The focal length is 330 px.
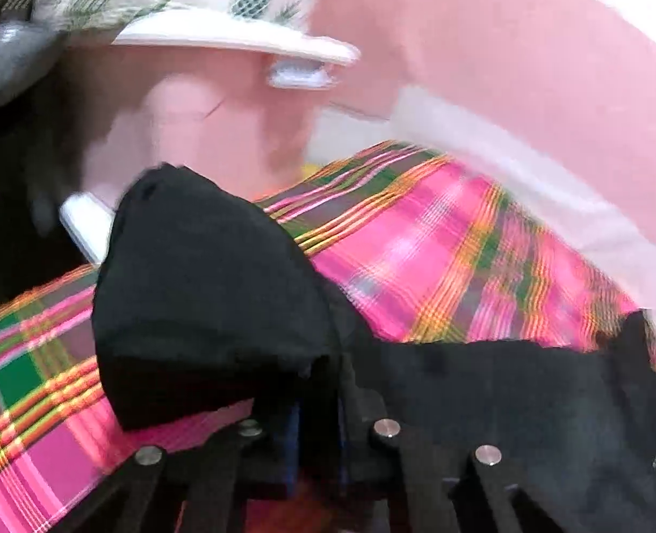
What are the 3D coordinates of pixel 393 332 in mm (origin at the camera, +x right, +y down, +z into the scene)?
(51, 52, 254)

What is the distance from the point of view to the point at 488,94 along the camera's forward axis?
610mm

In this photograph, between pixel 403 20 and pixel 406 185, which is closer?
pixel 406 185

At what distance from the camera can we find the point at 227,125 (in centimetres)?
36.6

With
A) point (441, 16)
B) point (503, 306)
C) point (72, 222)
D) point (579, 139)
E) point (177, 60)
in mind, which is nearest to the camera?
point (177, 60)

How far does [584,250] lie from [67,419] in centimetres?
88.9

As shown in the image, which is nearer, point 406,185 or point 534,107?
point 406,185

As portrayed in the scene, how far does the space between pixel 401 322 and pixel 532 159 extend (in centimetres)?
60.0

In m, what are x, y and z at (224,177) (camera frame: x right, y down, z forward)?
(-0.137, -0.120, 0.416)

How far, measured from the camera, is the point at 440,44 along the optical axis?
616 mm

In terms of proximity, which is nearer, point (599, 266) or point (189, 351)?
point (189, 351)

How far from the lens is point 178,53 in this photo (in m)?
0.25

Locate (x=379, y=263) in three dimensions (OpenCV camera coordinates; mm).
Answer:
(49, -3, 317)

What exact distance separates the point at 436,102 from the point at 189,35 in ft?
2.04

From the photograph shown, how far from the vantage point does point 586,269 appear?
553 millimetres

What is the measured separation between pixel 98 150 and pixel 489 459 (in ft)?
1.61

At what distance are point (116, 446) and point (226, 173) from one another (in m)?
0.37

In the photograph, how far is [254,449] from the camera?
0.07 m

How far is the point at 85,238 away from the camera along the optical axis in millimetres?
377

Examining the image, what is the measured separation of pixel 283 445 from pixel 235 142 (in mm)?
395

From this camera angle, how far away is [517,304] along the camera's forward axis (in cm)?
36.9

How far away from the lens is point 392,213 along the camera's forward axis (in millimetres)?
405

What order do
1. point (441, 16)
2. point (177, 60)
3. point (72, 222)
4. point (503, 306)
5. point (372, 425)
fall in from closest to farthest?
point (372, 425) < point (177, 60) < point (503, 306) < point (72, 222) < point (441, 16)
